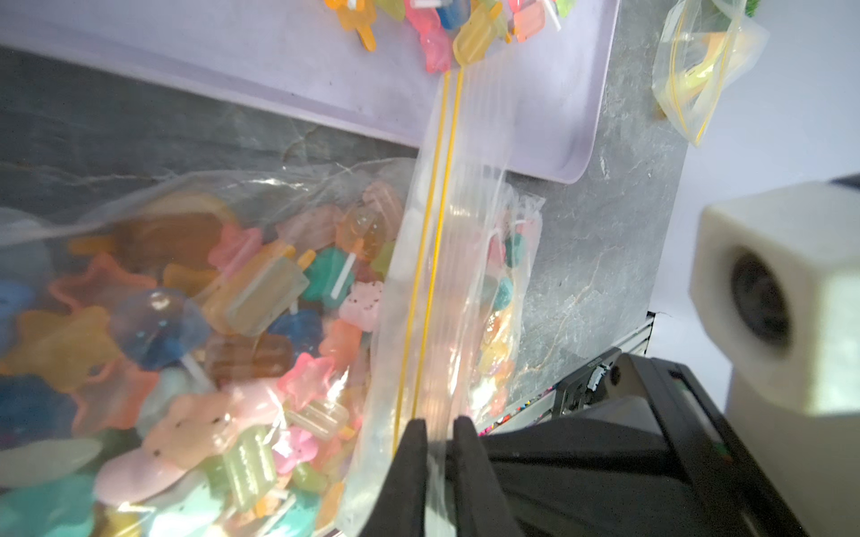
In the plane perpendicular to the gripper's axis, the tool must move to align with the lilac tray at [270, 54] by 56 millimetres to the left and 102 millimetres up.
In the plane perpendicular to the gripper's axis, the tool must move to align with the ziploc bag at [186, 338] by 73 millimetres to the left and 30 millimetres up.
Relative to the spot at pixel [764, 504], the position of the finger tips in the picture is higher.
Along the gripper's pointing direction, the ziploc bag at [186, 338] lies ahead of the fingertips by 8 millimetres.
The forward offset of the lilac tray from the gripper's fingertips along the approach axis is 60 millimetres.
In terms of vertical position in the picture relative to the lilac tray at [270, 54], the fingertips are further down.
